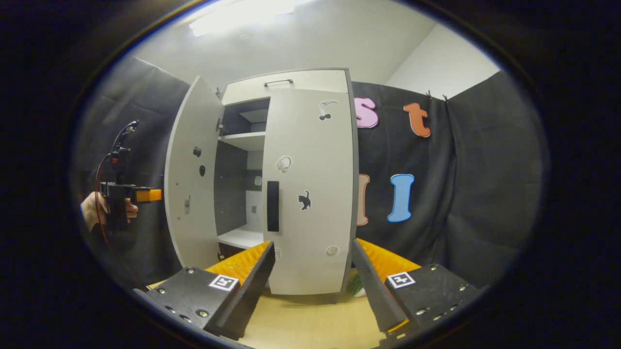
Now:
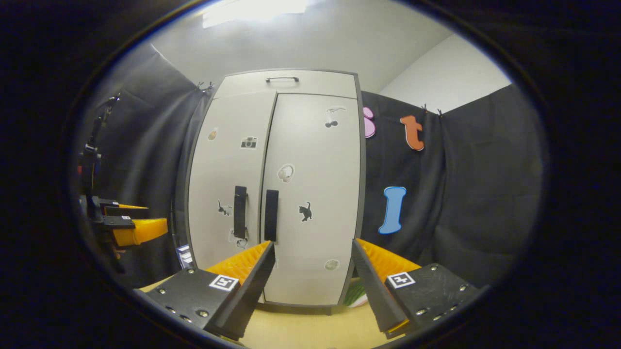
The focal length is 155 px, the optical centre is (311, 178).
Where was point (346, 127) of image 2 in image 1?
[339, 119]
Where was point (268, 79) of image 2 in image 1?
[265, 84]
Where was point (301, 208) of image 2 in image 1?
[300, 197]
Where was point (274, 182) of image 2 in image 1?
[274, 173]
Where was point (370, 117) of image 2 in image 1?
[372, 107]
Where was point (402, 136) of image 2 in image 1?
[407, 123]
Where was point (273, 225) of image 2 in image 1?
[275, 214]
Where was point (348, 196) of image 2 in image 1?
[344, 184]
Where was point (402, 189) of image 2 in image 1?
[410, 176]
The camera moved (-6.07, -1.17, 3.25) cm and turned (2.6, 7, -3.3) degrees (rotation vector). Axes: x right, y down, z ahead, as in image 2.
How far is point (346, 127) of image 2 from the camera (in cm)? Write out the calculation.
Match in image 1: (339, 119)
Lens distortion: too large to triangulate
Estimated depth ≈ 41.7 cm
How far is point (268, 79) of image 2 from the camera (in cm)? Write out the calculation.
Match in image 1: (265, 84)
Lens distortion: too large to triangulate
Estimated depth ≈ 42.6 cm
